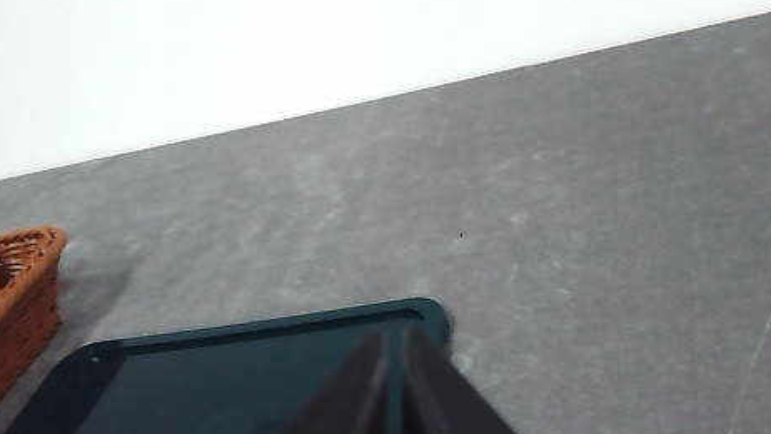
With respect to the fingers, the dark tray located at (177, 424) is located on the left.
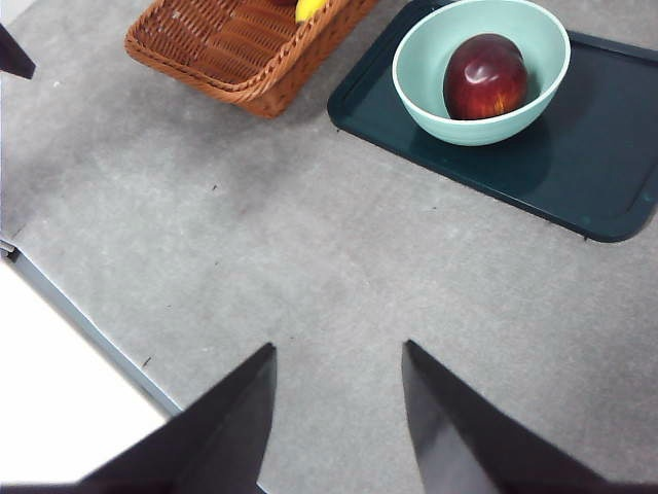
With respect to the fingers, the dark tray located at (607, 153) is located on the right.
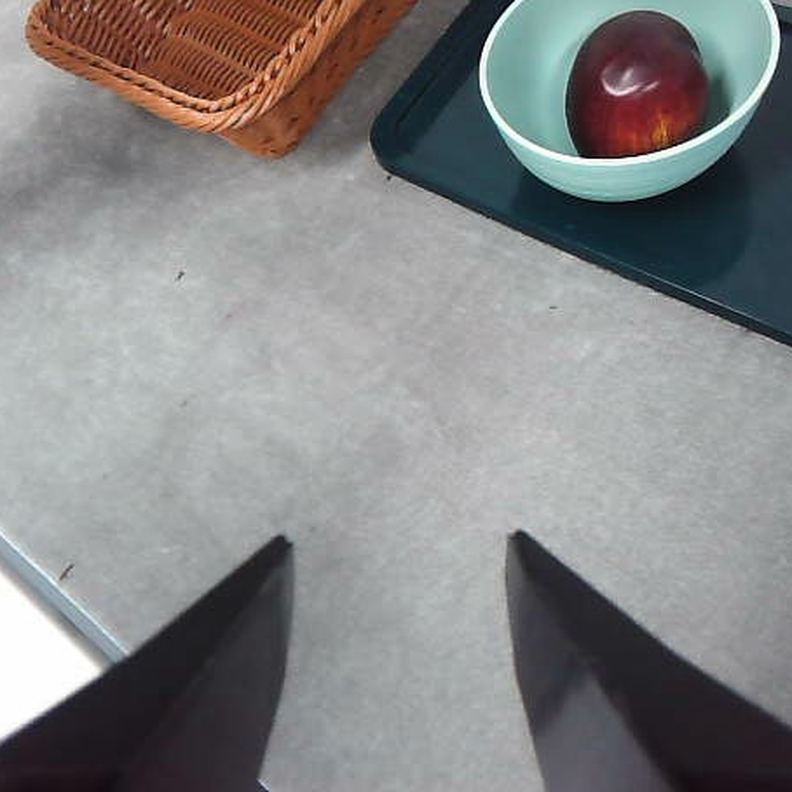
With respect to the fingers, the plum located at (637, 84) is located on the right.
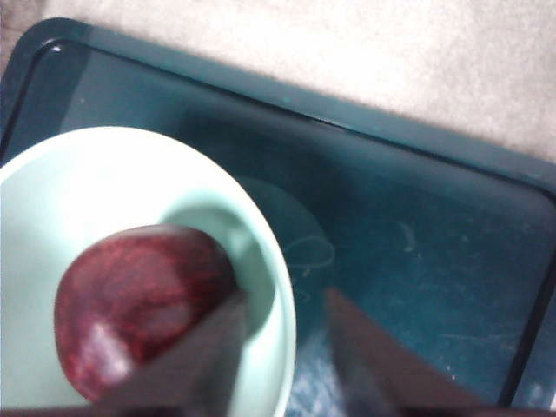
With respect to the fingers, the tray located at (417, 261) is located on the right.
